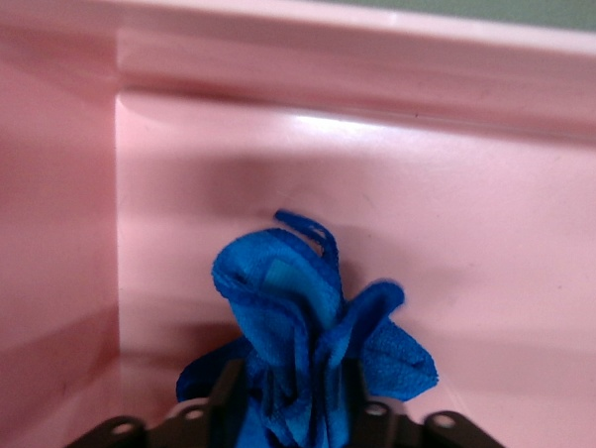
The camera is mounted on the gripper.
> Relative to my gripper, is the pink bin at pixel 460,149 on the left or the right?
right
> Give me the fingertip distance to the cloth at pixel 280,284. Give it in cm. Digits only.
4.2
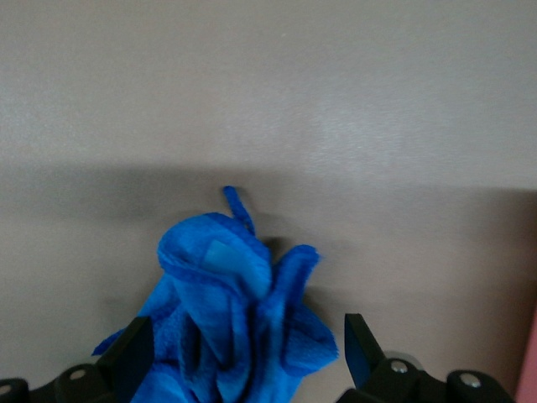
> Give me the fingertip distance to the cloth at pixel 239,339. Give it in cm. Digits only.
2.1
